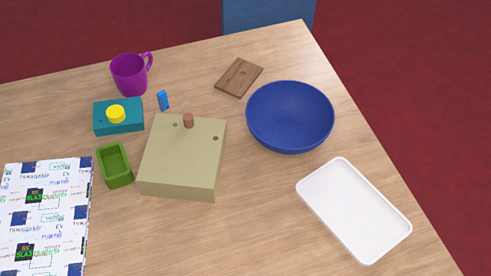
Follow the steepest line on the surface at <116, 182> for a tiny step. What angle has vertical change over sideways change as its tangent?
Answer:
89°
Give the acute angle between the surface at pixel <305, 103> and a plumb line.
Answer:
40°
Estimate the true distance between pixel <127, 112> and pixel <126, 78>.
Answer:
0.070 meters
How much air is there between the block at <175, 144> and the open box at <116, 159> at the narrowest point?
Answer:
0.020 meters
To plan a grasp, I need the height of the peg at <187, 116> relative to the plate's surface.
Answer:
0.025 meters
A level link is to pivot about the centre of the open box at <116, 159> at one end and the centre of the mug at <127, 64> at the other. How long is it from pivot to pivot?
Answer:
0.218 meters
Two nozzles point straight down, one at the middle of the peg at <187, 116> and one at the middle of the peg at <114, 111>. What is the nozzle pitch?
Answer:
0.159 meters
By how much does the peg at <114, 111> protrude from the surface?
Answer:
0.017 meters
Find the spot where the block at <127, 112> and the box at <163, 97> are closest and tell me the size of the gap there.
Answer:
0.036 meters
